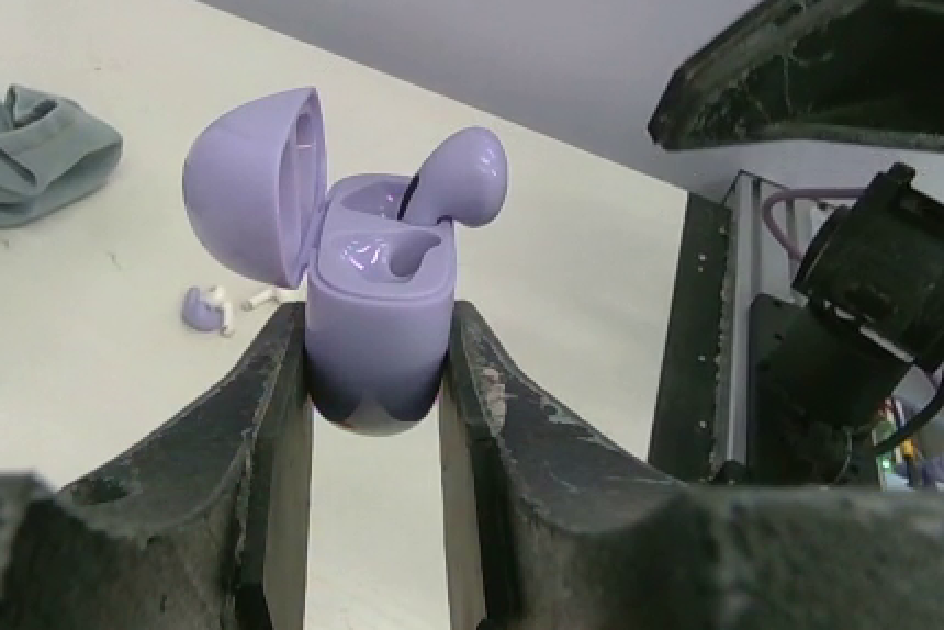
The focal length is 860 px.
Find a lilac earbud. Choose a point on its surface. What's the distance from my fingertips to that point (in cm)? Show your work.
Where the fingertips would meet: at (377, 319), depth ≈ 14.9 cm
Lilac earbud: at (464, 178), depth ≈ 12.7 cm
Ahead = object depth - fingertip depth = 12.7 - 14.9 = -2.2 cm
Right of the fingertips ≈ 1.3 cm
Down from the fingertips ≈ -2.4 cm
Distance = √(ahead² + right² + down²) = √((-2.2)² + 1.3² + (-2.4)²) = 3.5 cm
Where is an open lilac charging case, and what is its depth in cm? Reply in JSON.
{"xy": [378, 310], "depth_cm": 10.8}
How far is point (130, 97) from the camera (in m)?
0.63
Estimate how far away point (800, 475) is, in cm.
44.4
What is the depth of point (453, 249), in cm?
12.1
